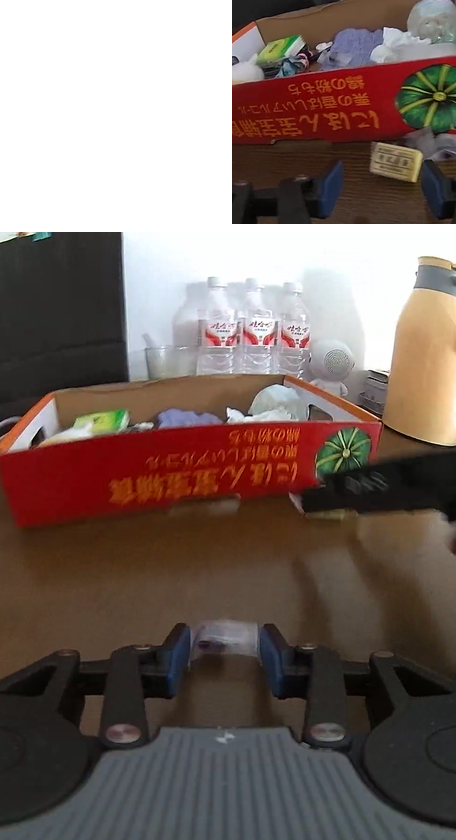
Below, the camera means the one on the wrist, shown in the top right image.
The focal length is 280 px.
pixel <449, 95> z distance from camera = 17.7 cm
more remote of the green packet seen at <281, 48> and the small yellow block seen at <397, 161> = the green packet
closest to lens, pixel <420, 218> or the purple cloth seen at <355, 47> = pixel <420, 218>
nearer item, pixel <405, 102> vs pixel <279, 33> = pixel <405, 102>
pixel <337, 112> depth estimate = 21.0 cm
camera depth of pixel <358, 202> = 18.1 cm
